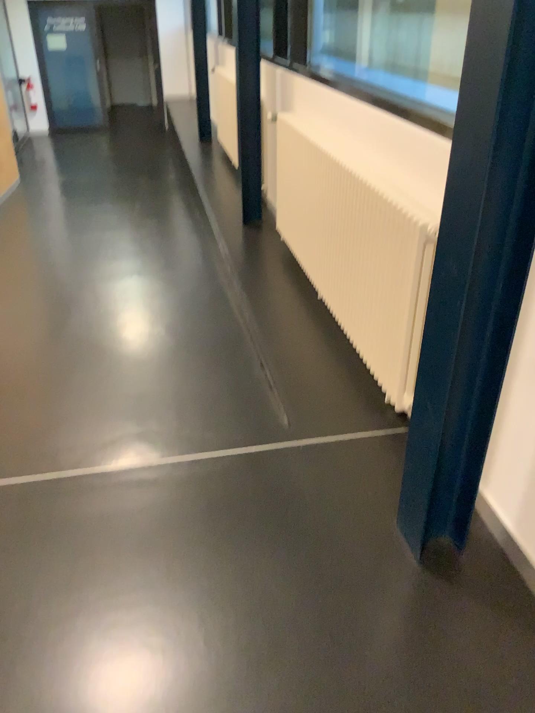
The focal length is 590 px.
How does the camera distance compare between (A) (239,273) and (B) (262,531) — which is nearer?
(B) (262,531)

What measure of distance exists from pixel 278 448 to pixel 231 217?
2.79 metres

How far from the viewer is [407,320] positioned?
2027mm

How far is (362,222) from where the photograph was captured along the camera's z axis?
2.40m

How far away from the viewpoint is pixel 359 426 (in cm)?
241

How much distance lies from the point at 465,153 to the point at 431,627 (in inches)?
48.3

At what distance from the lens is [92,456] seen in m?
2.28

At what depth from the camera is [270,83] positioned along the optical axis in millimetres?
4059

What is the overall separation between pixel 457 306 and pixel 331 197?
1.50 metres

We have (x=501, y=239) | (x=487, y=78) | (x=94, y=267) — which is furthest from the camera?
(x=94, y=267)

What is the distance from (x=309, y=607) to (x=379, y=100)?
1.93 m

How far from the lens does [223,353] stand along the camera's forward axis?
3.06m

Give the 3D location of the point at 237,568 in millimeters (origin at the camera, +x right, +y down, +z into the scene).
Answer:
(-89, 664, 1791)

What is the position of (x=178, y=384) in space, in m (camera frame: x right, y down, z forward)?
(-0.41, 0.17, 2.77)

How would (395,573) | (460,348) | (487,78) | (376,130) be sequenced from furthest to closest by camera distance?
(376,130) > (395,573) > (460,348) > (487,78)

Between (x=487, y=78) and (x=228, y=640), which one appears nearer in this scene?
(x=487, y=78)

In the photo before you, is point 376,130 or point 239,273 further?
point 239,273

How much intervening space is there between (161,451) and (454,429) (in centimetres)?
116

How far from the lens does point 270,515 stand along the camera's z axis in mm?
1985

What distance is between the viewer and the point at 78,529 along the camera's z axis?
1938 millimetres

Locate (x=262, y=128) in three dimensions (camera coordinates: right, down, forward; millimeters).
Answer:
(-31, -1548, 4152)

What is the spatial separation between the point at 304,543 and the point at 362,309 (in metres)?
1.04

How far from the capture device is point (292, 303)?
3.39 meters
